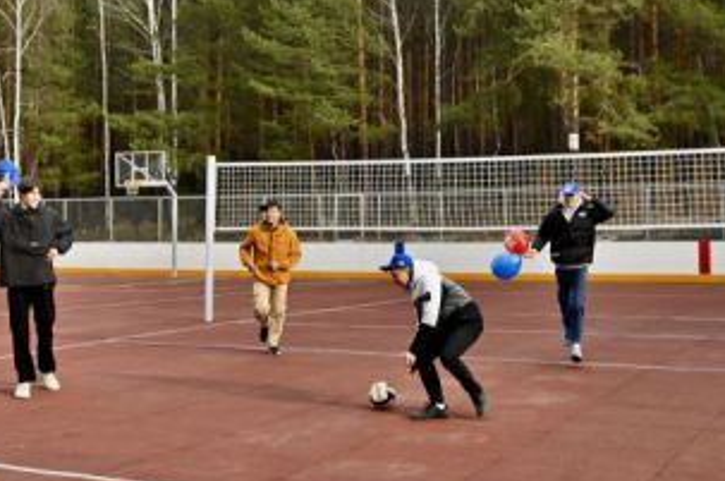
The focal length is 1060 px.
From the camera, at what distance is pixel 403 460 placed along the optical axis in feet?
23.6

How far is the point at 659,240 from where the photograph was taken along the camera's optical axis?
24.8 m

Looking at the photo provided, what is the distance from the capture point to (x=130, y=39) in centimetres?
4802

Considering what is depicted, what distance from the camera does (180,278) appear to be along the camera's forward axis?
2905 centimetres

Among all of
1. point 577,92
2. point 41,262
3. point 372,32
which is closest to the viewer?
point 41,262

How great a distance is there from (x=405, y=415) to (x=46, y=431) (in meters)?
2.80

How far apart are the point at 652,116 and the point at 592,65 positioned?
137 inches

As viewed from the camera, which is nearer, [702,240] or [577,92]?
[702,240]

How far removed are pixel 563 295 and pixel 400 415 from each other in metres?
3.35

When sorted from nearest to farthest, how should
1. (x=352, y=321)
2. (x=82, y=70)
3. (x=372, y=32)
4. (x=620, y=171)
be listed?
(x=352, y=321) → (x=620, y=171) → (x=372, y=32) → (x=82, y=70)

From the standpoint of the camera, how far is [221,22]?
138 feet

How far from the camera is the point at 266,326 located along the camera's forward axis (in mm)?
13087

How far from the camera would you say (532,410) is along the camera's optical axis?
29.2 ft

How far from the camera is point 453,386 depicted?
33.6 ft

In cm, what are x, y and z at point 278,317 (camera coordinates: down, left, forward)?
(91, 99, 1287)

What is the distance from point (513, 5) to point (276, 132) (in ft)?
39.9

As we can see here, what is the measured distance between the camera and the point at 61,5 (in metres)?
43.9

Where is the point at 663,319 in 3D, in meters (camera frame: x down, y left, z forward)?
(1.20, -4.60, 16.12)

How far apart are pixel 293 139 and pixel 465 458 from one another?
111ft

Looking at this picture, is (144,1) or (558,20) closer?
(558,20)

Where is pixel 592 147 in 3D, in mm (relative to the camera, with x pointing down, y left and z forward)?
(-2999, -7401, 33820)

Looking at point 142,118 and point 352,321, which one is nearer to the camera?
point 352,321

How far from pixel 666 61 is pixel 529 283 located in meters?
15.1
